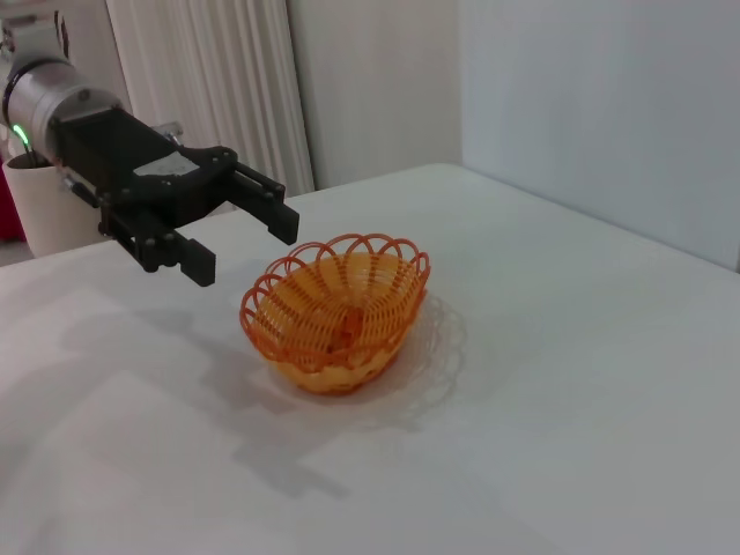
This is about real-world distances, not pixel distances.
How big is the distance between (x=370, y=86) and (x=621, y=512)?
135.8 centimetres

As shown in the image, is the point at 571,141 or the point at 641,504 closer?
the point at 641,504

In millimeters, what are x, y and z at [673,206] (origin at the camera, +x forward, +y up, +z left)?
(568, 58, -239)

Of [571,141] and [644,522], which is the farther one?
[571,141]

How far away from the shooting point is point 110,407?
0.45m

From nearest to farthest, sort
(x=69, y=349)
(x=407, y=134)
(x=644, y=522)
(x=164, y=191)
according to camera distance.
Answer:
1. (x=644, y=522)
2. (x=164, y=191)
3. (x=69, y=349)
4. (x=407, y=134)

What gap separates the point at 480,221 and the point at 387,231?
9.0cm

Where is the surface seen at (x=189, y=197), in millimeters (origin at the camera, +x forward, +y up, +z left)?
(394, 46, 105)

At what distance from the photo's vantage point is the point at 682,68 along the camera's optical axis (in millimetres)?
527

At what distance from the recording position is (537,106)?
0.70m

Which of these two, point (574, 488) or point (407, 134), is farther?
point (407, 134)

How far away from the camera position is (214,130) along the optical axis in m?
2.01

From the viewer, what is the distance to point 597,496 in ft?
1.10

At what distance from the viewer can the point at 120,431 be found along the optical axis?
428mm

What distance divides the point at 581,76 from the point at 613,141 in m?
0.07

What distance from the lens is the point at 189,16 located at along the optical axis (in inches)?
72.18

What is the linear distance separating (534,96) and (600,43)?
10.7 cm

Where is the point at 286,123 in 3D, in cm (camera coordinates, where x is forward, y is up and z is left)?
(208.3, 46.2, 26.9)

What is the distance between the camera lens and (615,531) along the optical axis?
315 mm

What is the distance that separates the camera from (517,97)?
2.379 ft

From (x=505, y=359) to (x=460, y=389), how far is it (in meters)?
0.04

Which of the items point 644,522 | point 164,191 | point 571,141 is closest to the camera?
point 644,522

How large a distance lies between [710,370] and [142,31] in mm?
1736
